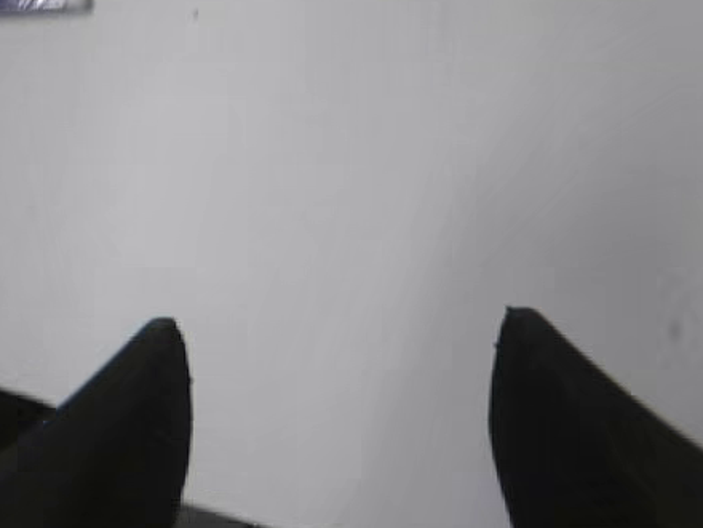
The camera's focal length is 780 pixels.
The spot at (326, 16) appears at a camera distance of 0.32 meters.
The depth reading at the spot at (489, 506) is 0.34 meters.
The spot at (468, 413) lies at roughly 0.33 meters from the camera.
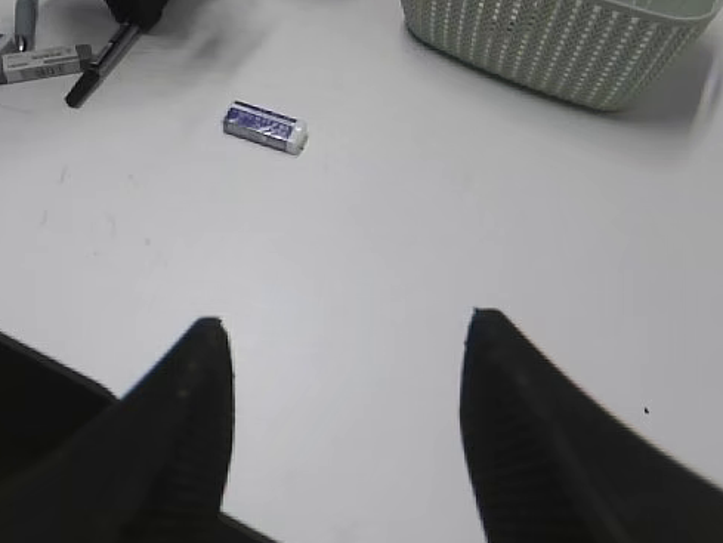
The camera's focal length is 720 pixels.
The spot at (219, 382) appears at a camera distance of 0.11 meters.
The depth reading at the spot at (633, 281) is 0.40 meters.
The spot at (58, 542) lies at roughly 0.06 meters from the camera.
